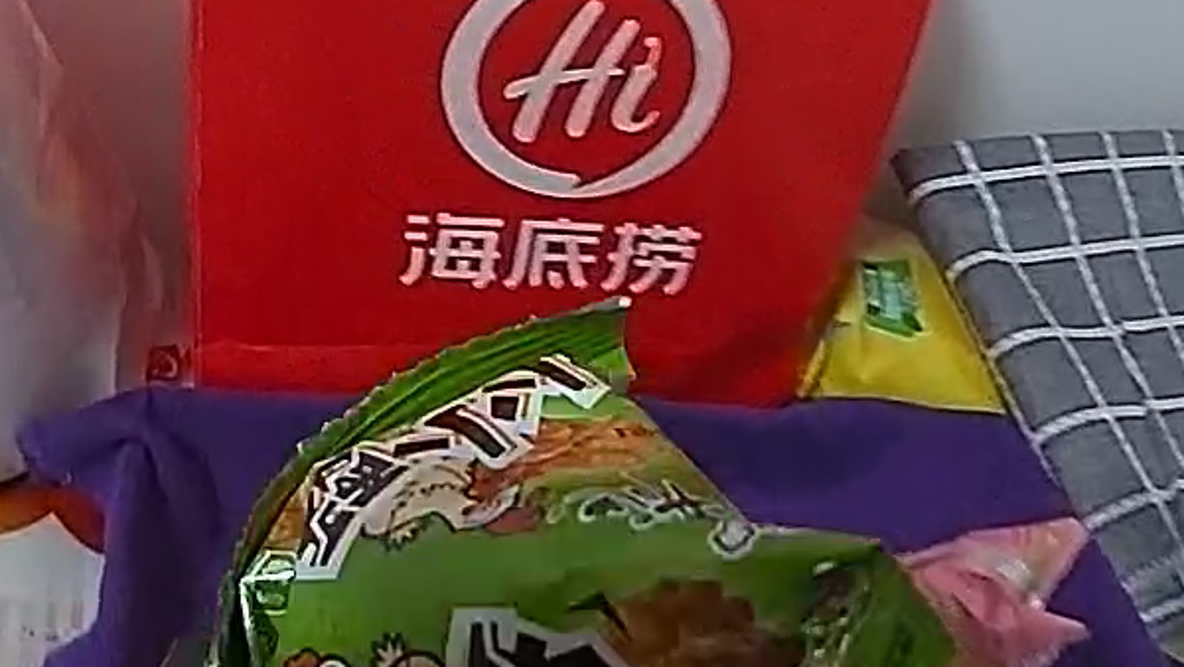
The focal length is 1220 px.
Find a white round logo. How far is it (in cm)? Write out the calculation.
Location: (604, 74)
Edges: (443, 108), (728, 37)
Apparent size = √((728 - 443)² + (108 - 37)²) = 294 px
Actual size ≈ 8.7 cm
Depth = focal length · actual size / apparent size = 1220 · 8.7 / 294 = 36.1 cm
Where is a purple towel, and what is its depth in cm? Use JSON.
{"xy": [178, 466], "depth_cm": 37.3}
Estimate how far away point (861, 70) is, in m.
0.363
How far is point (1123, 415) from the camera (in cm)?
43.7
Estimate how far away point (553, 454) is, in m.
0.101
